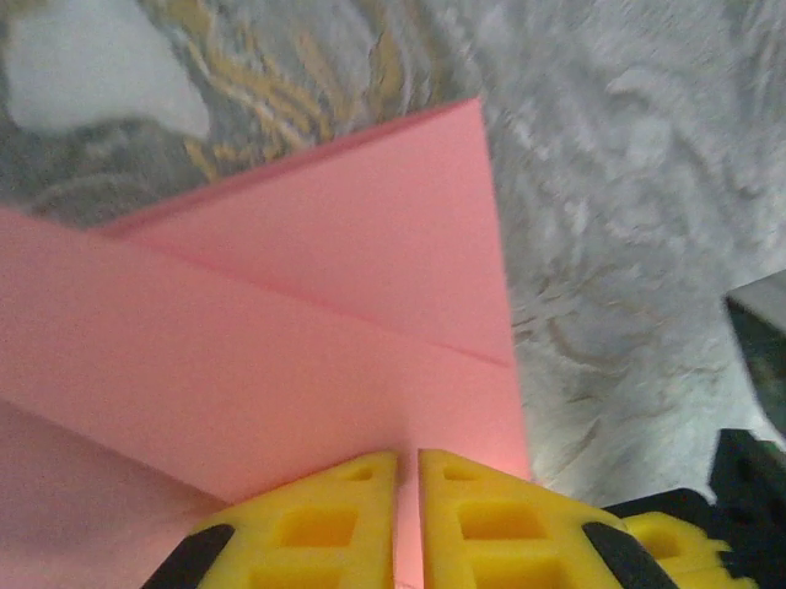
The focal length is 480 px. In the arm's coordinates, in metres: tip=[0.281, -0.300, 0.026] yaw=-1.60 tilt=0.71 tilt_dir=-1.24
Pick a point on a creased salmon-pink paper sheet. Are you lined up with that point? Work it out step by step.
Creased salmon-pink paper sheet: at (299, 318)
Where the gripper would land, going straight down: (381, 459)
Error right in the picture ≈ -0.020 m
Error up in the picture ≈ 0.034 m
Picture right, in the arm's axes = (cos(yaw), sin(yaw)) = (cos(-1.60), sin(-1.60)) = (-0.029, -1.000)
Picture up, in the arm's axes = (-sin(yaw), cos(yaw)) = (1.000, -0.029)
Move = error right × picture right + error up × picture up = -0.020 × (-0.029, -1.000) + 0.034 × (1.000, -0.029) = (0.035, 0.019) m
Goal = tip + move = (0.281, -0.300) + (0.035, 0.019) = (0.316, -0.281) m
Distance to move = √(0.035² + 0.019²) = 0.040 m
Lined up (within 0.02 m)? 0.040 ≥ 0.02, so no
